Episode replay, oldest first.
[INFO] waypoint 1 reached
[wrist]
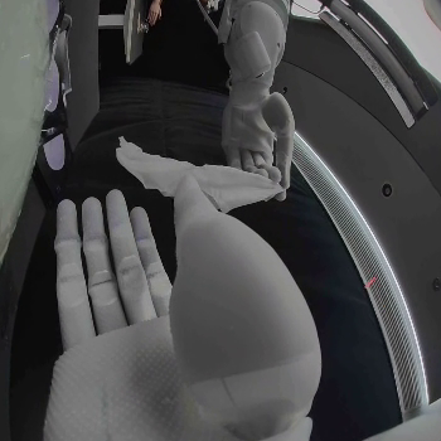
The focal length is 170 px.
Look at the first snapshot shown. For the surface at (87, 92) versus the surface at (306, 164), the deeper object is the surface at (306, 164).
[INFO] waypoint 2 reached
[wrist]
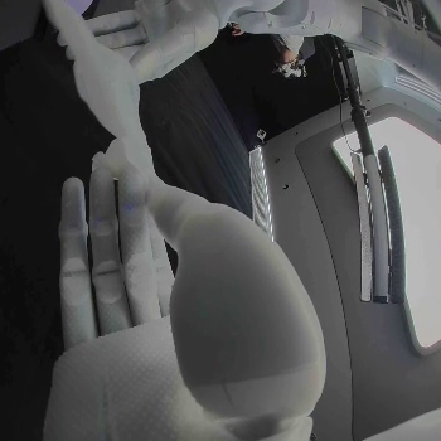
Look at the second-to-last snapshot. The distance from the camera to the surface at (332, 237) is 115.3 cm.
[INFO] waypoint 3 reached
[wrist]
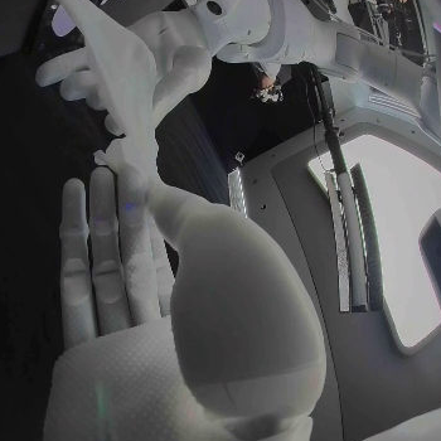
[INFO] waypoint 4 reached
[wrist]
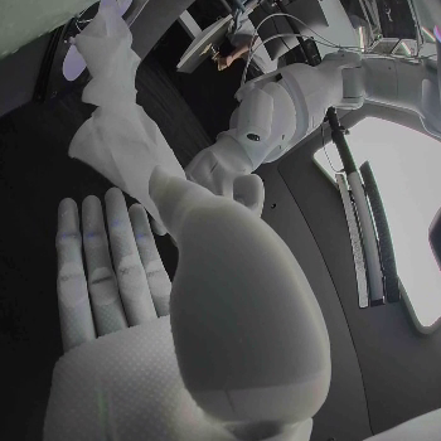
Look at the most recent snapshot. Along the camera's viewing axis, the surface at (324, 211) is 166.9 cm out.
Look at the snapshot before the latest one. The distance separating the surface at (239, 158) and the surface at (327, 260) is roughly 216.4 cm.
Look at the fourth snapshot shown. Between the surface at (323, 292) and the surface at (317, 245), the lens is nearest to the surface at (323, 292).
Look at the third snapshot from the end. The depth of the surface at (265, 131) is 285.8 cm.
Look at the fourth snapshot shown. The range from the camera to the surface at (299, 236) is 175.9 cm.
